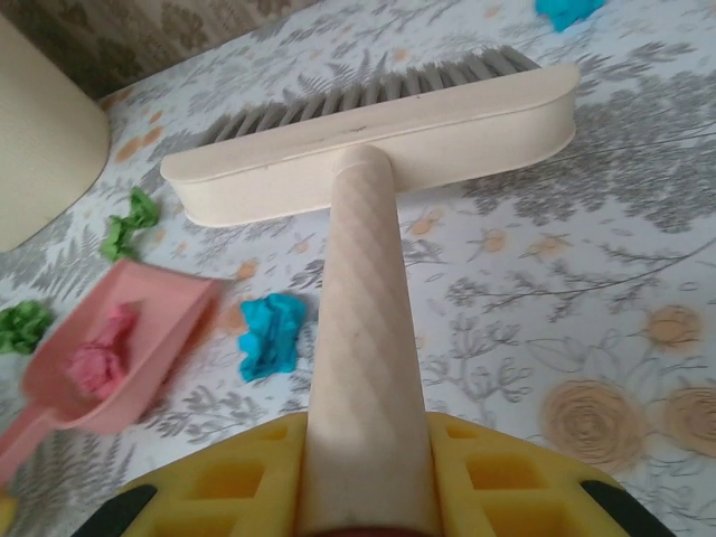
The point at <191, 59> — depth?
586mm.
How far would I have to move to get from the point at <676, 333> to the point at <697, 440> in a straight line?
43mm.
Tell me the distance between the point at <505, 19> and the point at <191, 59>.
432mm.
